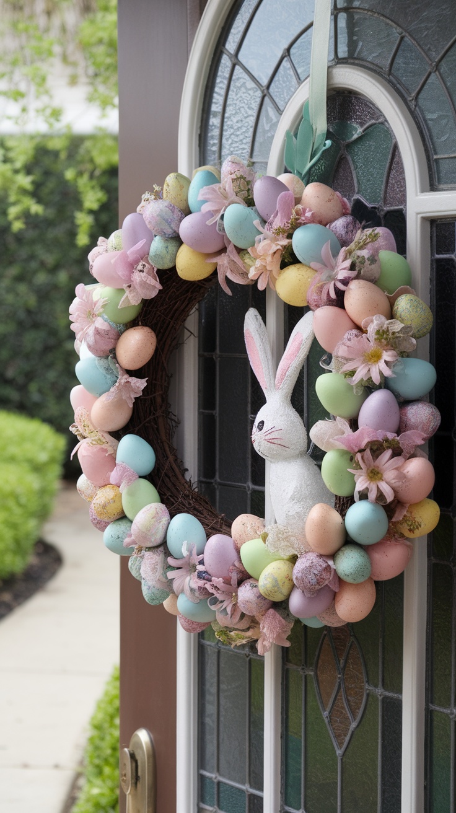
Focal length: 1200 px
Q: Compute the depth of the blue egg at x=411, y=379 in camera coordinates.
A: roughly 4.0 ft
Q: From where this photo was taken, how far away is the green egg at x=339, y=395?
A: roughly 4.0 ft
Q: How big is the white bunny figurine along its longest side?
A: roughly 0.8 ft
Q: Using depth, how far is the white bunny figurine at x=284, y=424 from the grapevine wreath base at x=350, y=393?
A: roughly 0.3 ft
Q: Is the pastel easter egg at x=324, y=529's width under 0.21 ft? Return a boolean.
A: true
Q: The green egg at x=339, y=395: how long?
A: roughly 0.2 ft
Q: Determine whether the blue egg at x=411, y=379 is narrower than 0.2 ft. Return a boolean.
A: true
